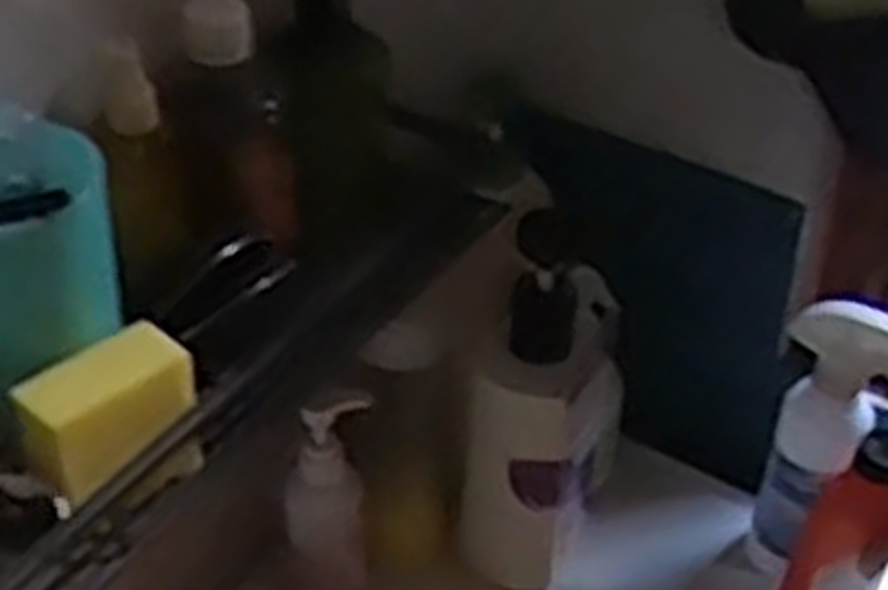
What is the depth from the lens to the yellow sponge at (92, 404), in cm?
63.3
